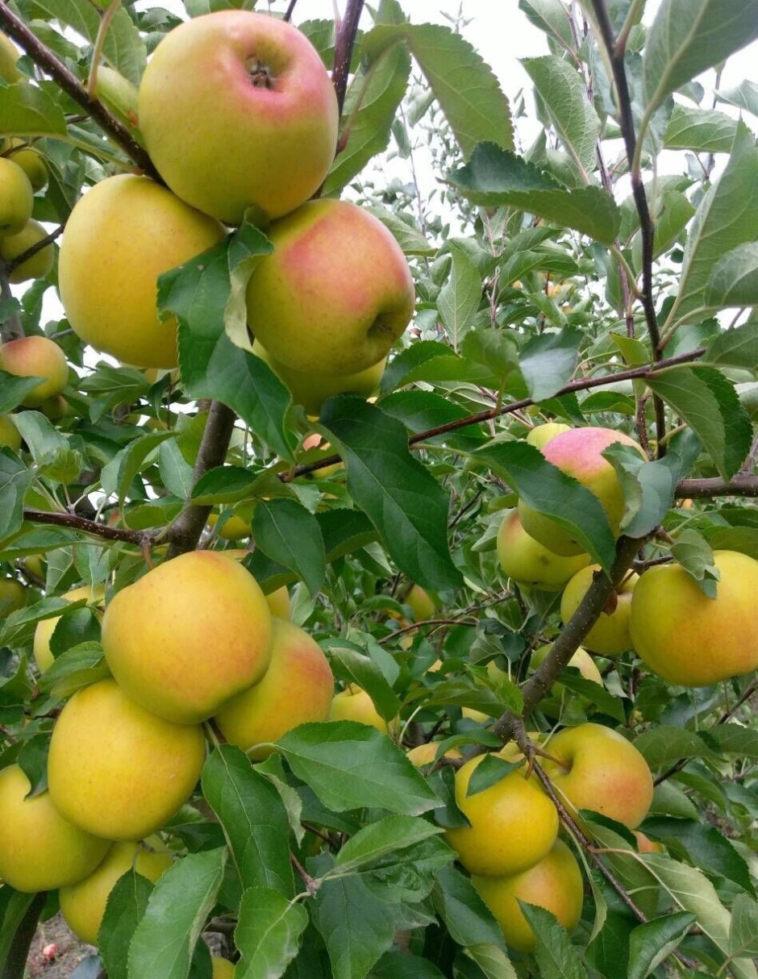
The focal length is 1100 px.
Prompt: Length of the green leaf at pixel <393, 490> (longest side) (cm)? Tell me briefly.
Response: I make the green leaf at pixel <393, 490> about 8.9 cm.

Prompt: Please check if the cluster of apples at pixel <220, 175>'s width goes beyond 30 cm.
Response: no

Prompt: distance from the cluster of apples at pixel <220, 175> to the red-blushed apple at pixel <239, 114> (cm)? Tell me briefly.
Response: Estimated: 2.3 cm.

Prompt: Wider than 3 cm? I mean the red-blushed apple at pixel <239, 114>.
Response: yes

